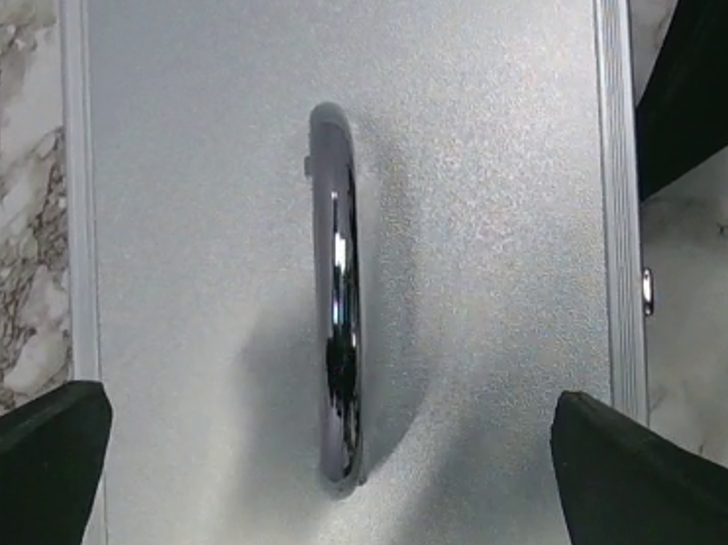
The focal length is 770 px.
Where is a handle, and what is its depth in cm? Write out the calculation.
Pixel: (330, 167)
Edge pixels: (328, 104), (345, 484)
Size in pixels = √((345 − 328)² + (484 − 104)²) = 380 px
True size ≈ 8.8 cm
Distance from the camera = focal length × true size ÷ size in pixels = 770 × 8.8 ÷ 380 = 17.8 cm
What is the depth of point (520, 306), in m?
0.197
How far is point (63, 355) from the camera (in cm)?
38.9
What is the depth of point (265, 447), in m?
0.208
